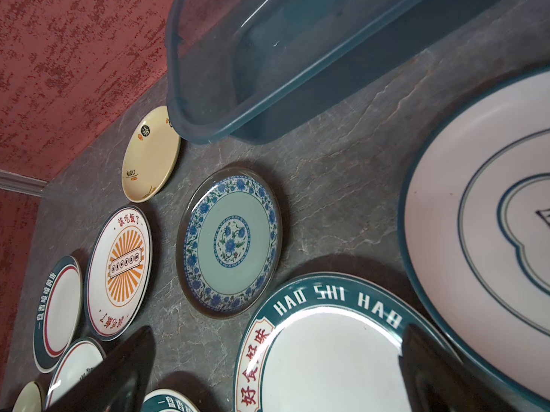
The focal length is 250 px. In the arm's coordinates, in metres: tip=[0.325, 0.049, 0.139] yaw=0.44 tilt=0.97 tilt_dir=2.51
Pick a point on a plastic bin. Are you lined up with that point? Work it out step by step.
Plastic bin: at (274, 48)
Going straight down, the gripper lands at: (362, 318)
Offset right in the image ≈ -0.071 m
Offset up in the image ≈ 0.286 m
Image right, in the arm's axes = (cos(yaw), sin(yaw)) = (cos(0.44), sin(0.44)) = (0.905, 0.426)
Image up, in the arm's axes = (-sin(yaw), cos(yaw)) = (-0.426, 0.905)
Move = offset right × image right + offset up × image up = -0.071 × (0.905, 0.426) + 0.286 × (-0.426, 0.905) = (-0.186, 0.229) m
New position = tip + move = (0.325, 0.049) + (-0.186, 0.229) = (0.139, 0.278) m
Length of the move = √((-0.186)² + 0.229²) = 0.295 m
Lined up (within 0.02 m)? 0.295 ≥ 0.02, so no
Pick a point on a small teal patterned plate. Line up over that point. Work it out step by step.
Small teal patterned plate: at (229, 230)
Going straight down, the gripper lands at: (362, 318)
Offset right in the image ≈ -0.139 m
Offset up in the image ≈ 0.081 m
Image right, in the arm's axes = (cos(yaw), sin(yaw)) = (cos(0.44), sin(0.44)) = (0.905, 0.426)
Image up, in the arm's axes = (-sin(yaw), cos(yaw)) = (-0.426, 0.905)
Move = offset right × image right + offset up × image up = -0.139 × (0.905, 0.426) + 0.081 × (-0.426, 0.905) = (-0.160, 0.014) m
New position = tip + move = (0.325, 0.049) + (-0.160, 0.014) = (0.165, 0.063) m
Length of the move = √((-0.160)² + 0.014²) = 0.161 m
Lined up before the move (within 0.02 m)? 0.161 ≥ 0.02, so no
